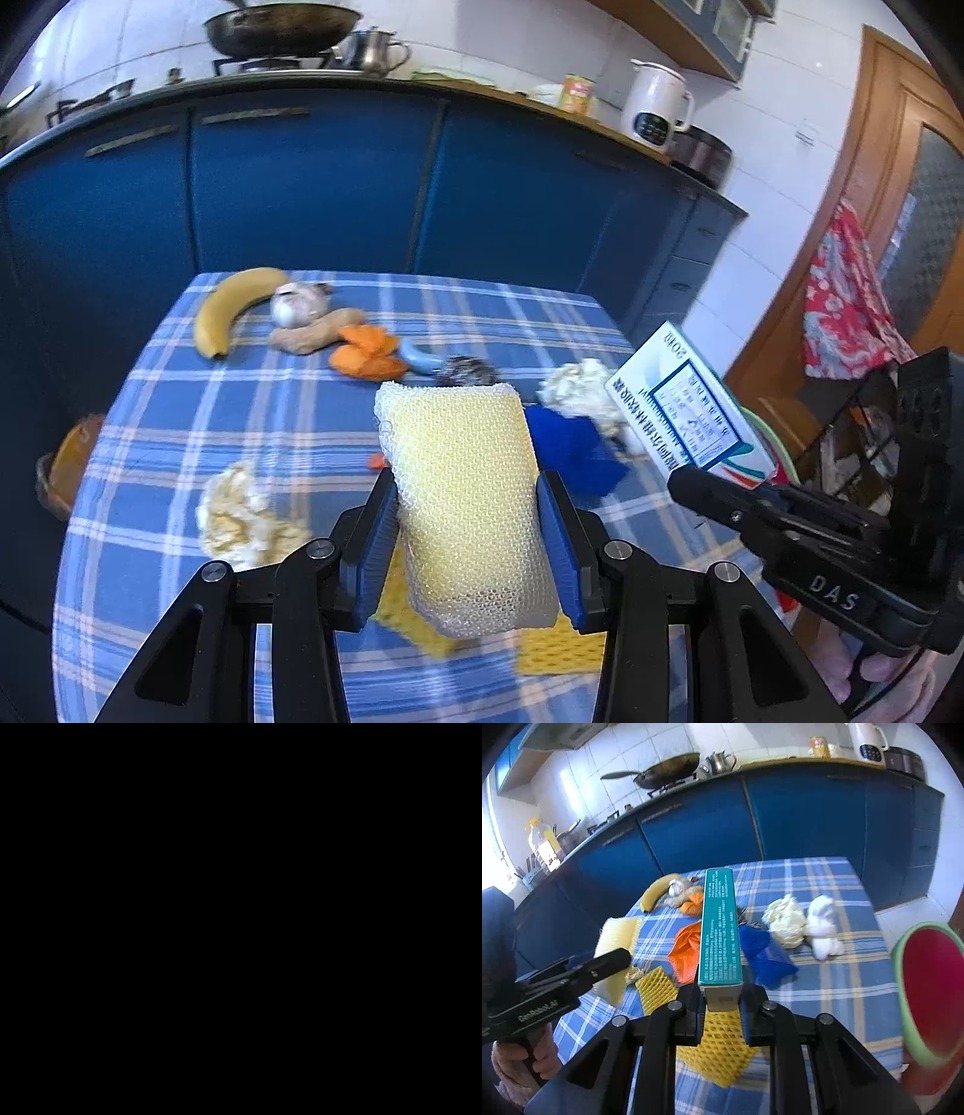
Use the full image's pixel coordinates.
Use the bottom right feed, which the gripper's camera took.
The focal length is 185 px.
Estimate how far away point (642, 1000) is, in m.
0.22
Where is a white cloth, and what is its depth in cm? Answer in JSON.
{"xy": [823, 922], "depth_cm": 19.9}
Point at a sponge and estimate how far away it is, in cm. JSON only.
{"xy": [618, 933], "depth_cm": 16.1}
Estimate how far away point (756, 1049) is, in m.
0.15
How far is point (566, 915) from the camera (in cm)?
66.2
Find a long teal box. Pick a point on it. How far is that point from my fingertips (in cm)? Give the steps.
Where the fingertips would meet: at (723, 974), depth ~ 12.9 cm
Long teal box: at (720, 927), depth ~ 9.5 cm
Forward = object depth - fingertip depth = 9.5 - 12.9 = -3.4 cm
Right of the fingertips ~ -0.2 cm
Down from the fingertips ~ -3.4 cm
Distance = sqrt(forward**2 + right**2 + down**2) = sqrt((-3.4)**2 + (-0.2)**2 + (-3.4)**2) = 4.8 cm
